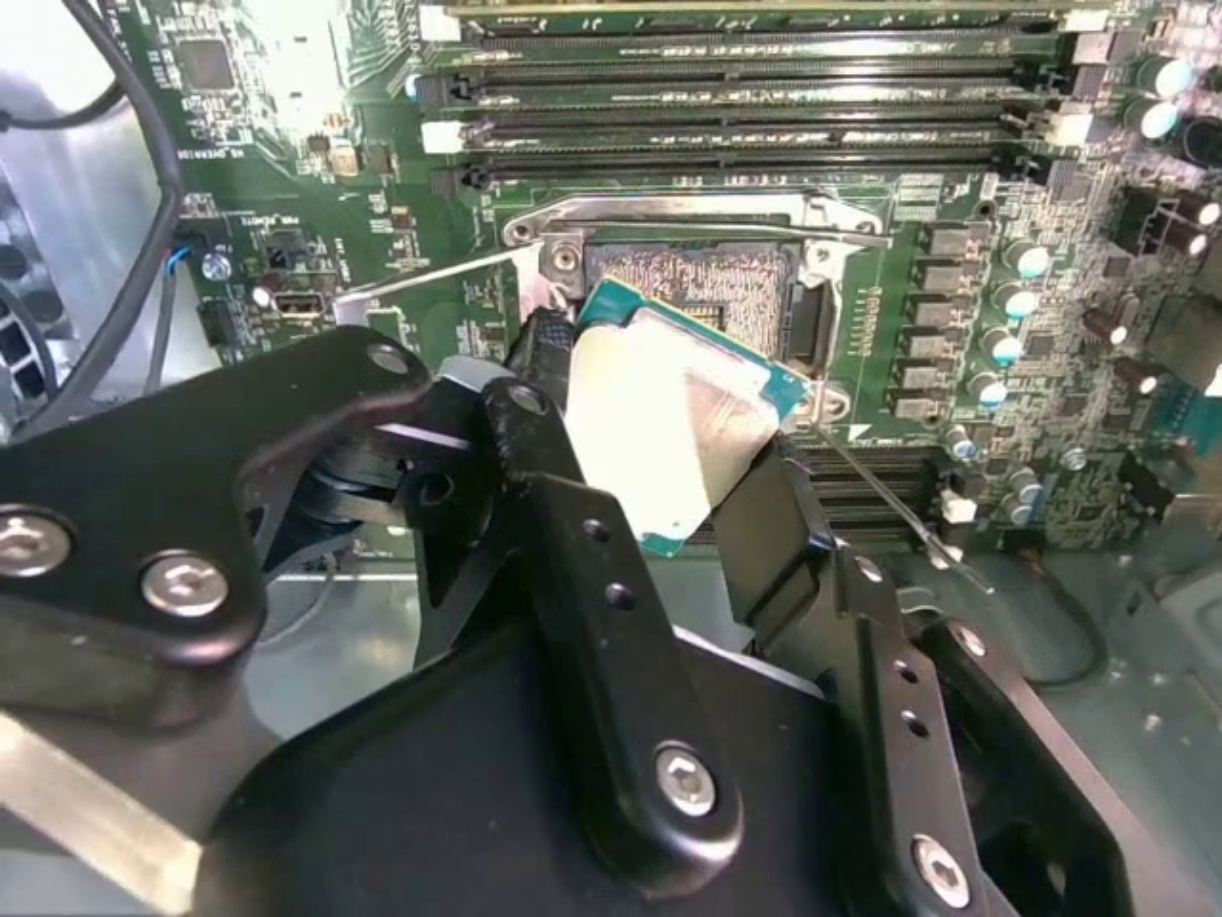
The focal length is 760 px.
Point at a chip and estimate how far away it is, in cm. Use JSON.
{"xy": [205, 58], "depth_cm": 18.3}
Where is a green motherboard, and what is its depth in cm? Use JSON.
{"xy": [940, 205], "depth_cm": 20.1}
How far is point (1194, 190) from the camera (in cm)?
19.6
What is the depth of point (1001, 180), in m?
0.197
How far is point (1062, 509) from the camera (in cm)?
25.8
